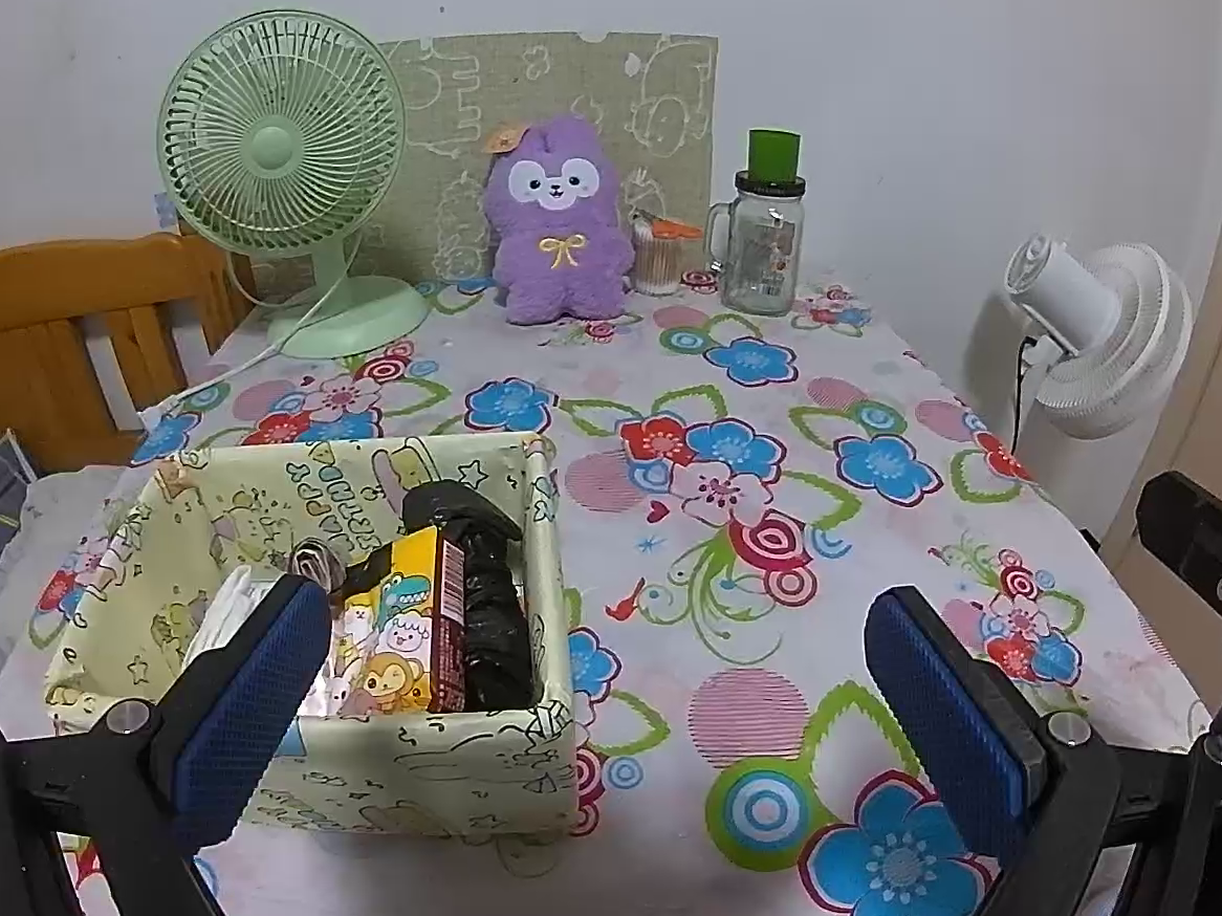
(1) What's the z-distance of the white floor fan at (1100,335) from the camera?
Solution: 650 mm
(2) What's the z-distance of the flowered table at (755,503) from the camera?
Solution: 397 mm
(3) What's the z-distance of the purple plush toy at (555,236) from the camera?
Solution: 612 mm
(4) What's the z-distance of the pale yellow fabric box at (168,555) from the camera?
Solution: 253 mm
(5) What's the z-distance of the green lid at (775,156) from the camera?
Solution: 584 mm
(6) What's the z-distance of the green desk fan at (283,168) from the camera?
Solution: 448 mm
